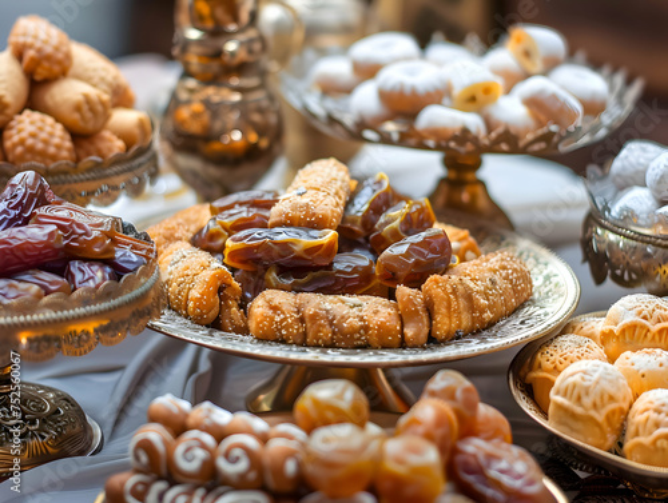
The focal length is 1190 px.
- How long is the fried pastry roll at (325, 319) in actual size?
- 7.2 centimetres.
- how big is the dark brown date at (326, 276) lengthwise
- 5.5 centimetres.
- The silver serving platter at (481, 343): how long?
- 20.5 centimetres.
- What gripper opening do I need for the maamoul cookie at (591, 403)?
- 3.9 centimetres.
